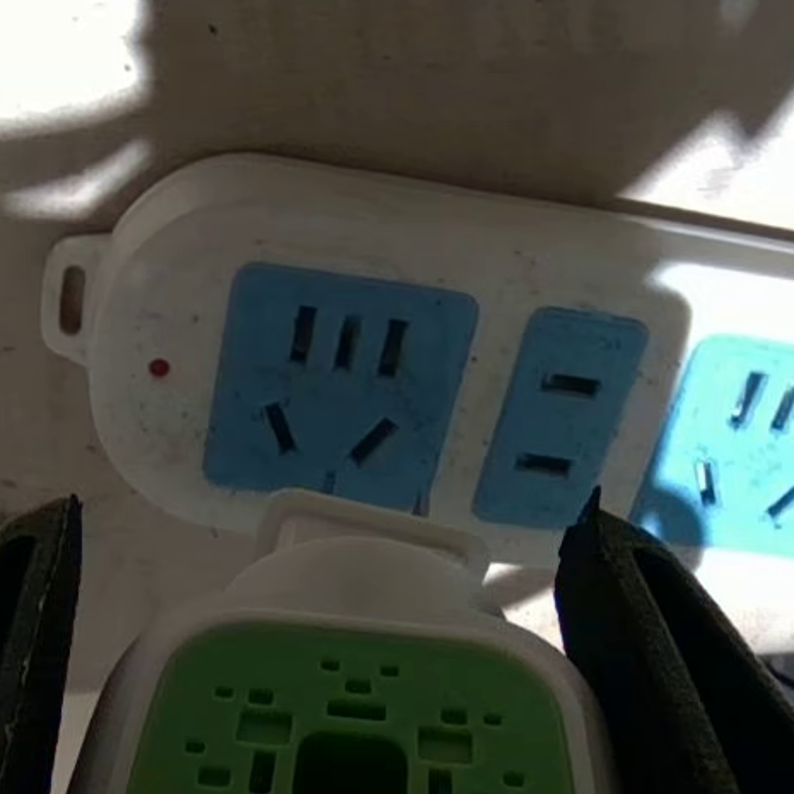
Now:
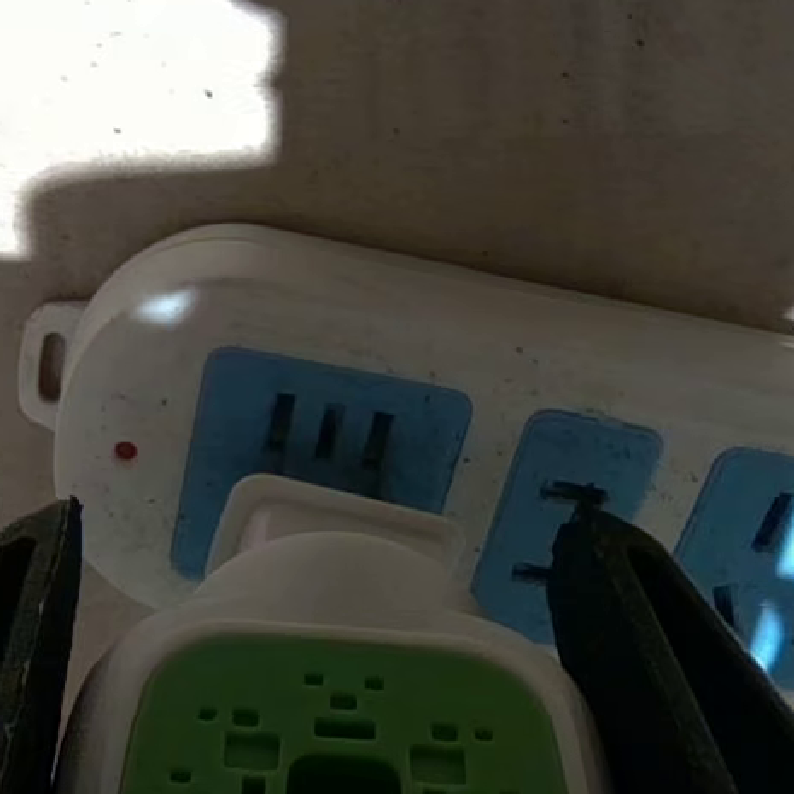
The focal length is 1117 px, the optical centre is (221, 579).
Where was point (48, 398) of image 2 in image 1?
[69, 331]
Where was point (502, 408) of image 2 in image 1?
[506, 308]
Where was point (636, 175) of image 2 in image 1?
[606, 91]
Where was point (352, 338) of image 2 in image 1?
[365, 248]
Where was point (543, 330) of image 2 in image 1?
[536, 233]
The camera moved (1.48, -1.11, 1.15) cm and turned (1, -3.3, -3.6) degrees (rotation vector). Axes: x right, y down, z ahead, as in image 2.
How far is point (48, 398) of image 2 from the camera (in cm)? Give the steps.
In image 1: (69, 331)
Lens distortion: small
Without the rotation = (69, 331) rotated by (-1, 3.3, 3.6) degrees = (150, 346)
Disparity in x = 150 - 48 = 102 px
Pixels from centre = 150 - 221 = -71 px
Depth = (focal length * move right - pixels from centre * move ahead) / disparity = (1117 * 1.48 - (-71) * 1.15) / 102 = (1653.16 - (-81.65)) / 102 = 1734.81 / 102 = 17.0 cm
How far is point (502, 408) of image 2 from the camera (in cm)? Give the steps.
In image 1: (506, 308)
Lens distortion: small
Without the rotation = (506, 308) rotated by (-1, 3.3, 3.6) degrees = (590, 345)
Disparity in x = 590 - 502 = 88 px
Pixels from centre = 590 - 221 = 369 px
Depth = (focal length * move right - pixels from centre * move ahead) / disparity = (1117 * 1.48 - 369 * 1.15) / 88 = (1653.16 - 424.35) / 88 = 1228.81 / 88 = 14.0 cm
